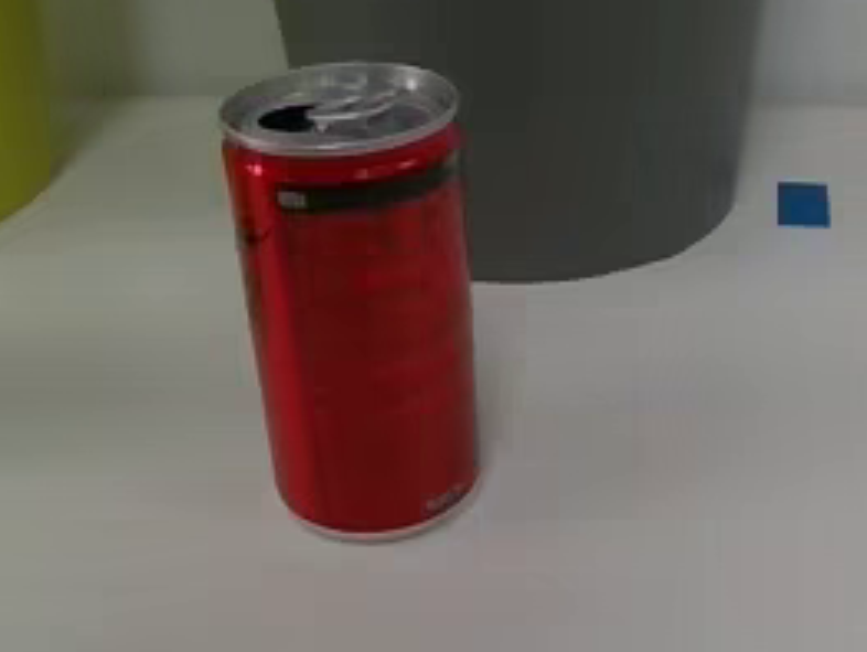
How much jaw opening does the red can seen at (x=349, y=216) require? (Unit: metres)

0.051 m

